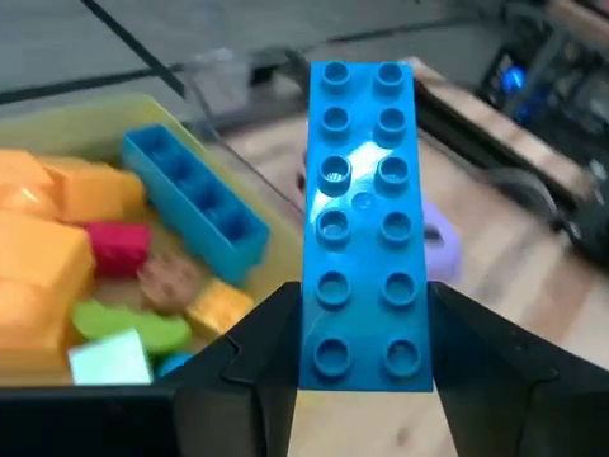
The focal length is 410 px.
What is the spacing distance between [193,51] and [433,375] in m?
2.405

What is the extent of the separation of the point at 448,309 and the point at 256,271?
0.714 feet

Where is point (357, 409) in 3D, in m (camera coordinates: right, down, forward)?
(0.035, 0.119, 0.268)

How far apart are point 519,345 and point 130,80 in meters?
2.120

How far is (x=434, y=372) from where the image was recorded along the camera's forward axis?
9.2 cm

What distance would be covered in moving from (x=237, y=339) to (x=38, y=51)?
91.04 inches

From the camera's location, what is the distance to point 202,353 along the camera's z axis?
0.223 feet

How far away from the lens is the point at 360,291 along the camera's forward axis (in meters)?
0.103

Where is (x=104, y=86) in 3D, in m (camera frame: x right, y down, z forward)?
(-0.862, -0.613, 1.827)

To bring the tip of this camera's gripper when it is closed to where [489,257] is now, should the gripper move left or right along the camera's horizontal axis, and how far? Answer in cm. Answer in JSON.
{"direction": "right", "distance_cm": 16.9}

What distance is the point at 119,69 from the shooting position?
6.376 feet

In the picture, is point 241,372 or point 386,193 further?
point 386,193

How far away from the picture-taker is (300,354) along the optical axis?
93 mm

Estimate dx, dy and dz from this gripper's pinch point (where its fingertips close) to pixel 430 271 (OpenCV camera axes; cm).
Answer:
(6.1, 0.6, 14.0)

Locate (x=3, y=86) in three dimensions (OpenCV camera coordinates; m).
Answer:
(-1.180, -0.555, 1.676)

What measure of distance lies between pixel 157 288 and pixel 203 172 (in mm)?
90

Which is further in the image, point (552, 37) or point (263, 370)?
point (552, 37)

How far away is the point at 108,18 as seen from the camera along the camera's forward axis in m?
2.240

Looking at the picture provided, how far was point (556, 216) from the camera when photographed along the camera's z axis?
457 millimetres

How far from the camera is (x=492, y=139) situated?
1.768 ft

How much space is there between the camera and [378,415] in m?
0.268

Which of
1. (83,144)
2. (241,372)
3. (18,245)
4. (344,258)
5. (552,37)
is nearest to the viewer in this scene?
(241,372)

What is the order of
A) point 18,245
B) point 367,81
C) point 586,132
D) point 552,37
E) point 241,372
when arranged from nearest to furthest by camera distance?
point 241,372, point 367,81, point 18,245, point 552,37, point 586,132

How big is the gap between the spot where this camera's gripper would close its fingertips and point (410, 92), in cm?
6.7

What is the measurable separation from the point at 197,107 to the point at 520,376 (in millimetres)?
407

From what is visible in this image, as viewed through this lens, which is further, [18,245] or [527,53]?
[527,53]

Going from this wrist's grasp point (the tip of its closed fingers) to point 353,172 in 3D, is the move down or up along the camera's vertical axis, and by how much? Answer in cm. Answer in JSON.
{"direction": "up", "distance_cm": 3.6}
